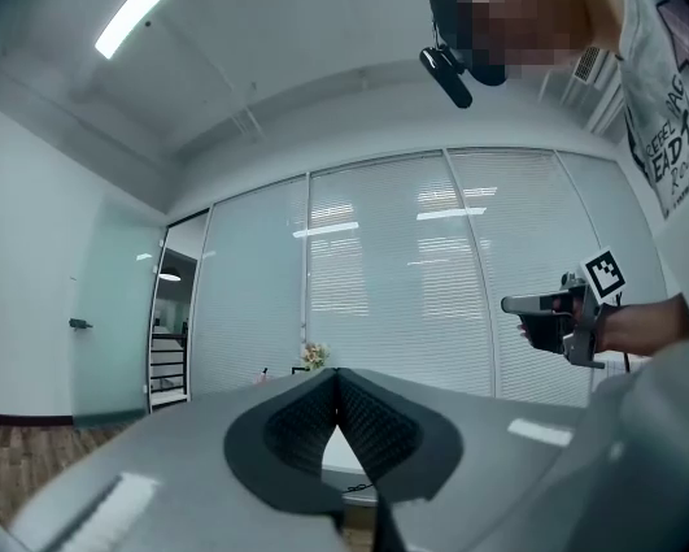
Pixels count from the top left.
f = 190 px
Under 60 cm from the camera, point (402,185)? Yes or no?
No
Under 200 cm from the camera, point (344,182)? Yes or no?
Yes
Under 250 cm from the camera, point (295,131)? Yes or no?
Yes
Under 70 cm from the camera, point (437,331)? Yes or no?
No
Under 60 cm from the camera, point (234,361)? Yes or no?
No
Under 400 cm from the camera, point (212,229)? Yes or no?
Yes
